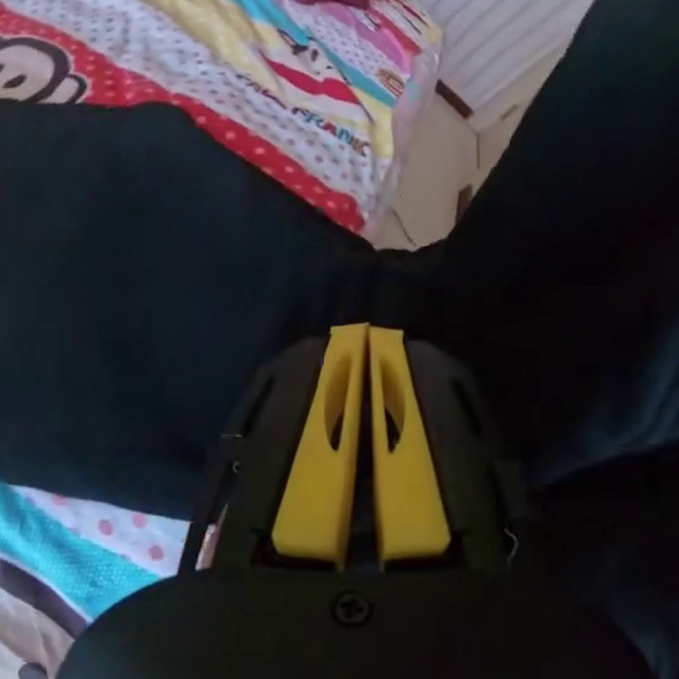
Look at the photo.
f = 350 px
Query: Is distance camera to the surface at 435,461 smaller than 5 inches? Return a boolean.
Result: true
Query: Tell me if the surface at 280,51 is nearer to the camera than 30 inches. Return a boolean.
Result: true
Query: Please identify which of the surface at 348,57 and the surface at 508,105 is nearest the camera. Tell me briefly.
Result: The surface at 348,57 is closer to the camera.
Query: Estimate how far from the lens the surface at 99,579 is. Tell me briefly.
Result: It's 5.8 inches away.
